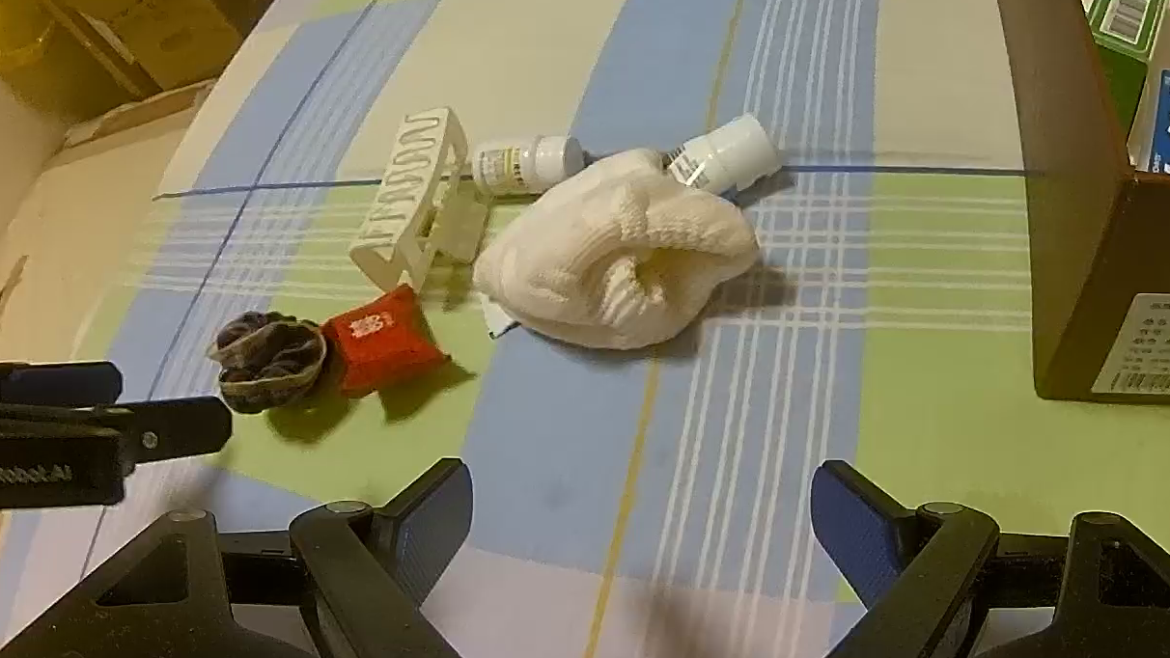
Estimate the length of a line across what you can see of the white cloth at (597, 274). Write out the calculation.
True size ≈ 7.9 cm
Endpoints: (537, 332), (691, 187)
Size in pixels = √((691 − 537)² + (332 − 187)²) = 212 px
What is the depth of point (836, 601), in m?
0.209
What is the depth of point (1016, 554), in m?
0.082
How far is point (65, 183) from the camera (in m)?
1.173
